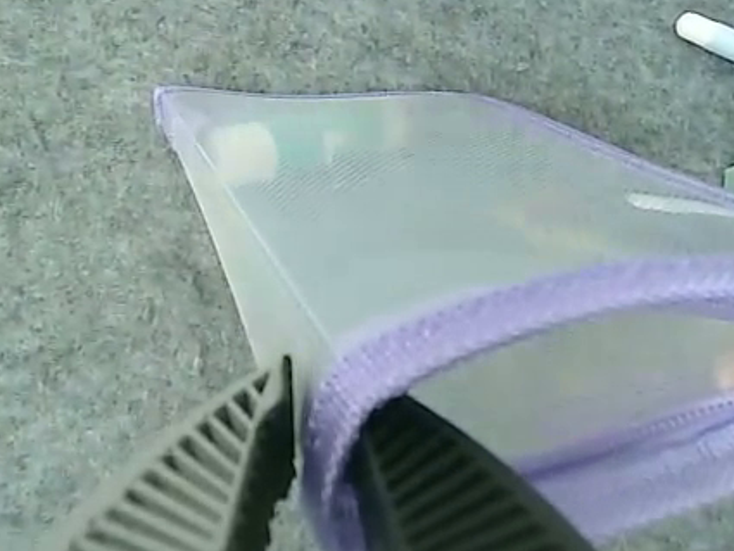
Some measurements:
depth separation the point at (x=515, y=534) to the point at (x=686, y=82) = 9.8 inches
the point at (x=686, y=82) / the point at (x=75, y=344) distance = 10.8 inches
distance camera to the point at (x=221, y=306) = 11.4 inches
the point at (x=263, y=47) → the point at (x=515, y=534) length = 10.1 inches
the point at (x=75, y=344) depth from viewpoint = 10.9 inches
